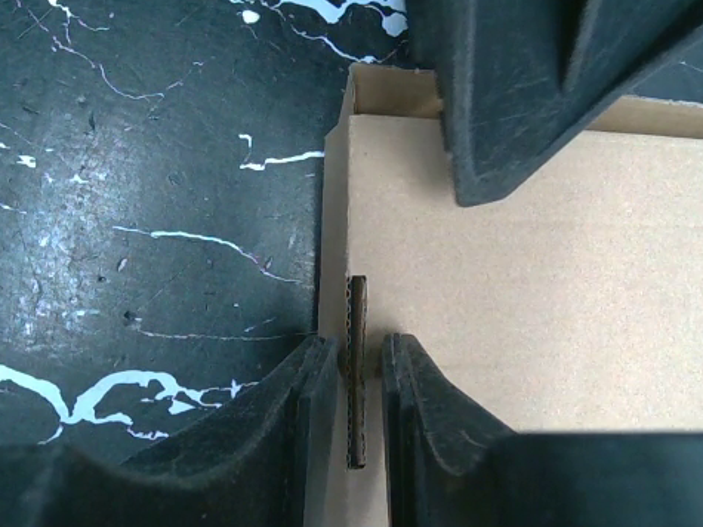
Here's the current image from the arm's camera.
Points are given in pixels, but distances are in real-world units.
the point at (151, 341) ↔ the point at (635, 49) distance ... 13.9 cm
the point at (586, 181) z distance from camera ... 15.7 cm
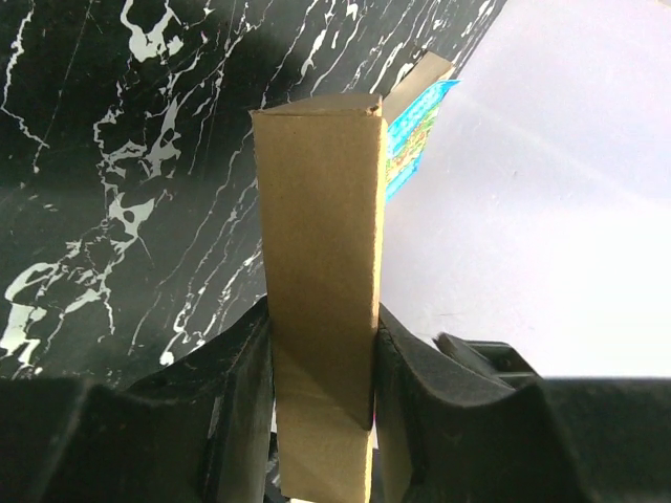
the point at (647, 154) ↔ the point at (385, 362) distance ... 69.6 cm
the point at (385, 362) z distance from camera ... 10.1 cm
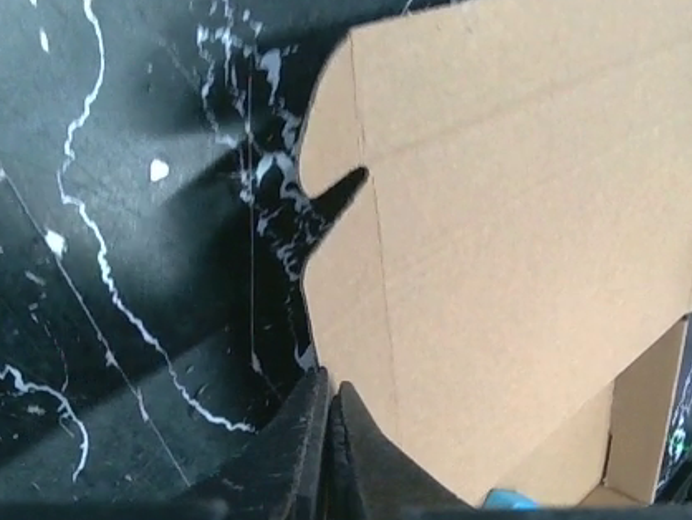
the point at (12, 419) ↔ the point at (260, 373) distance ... 6.5 cm
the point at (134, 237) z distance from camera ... 14.4 cm
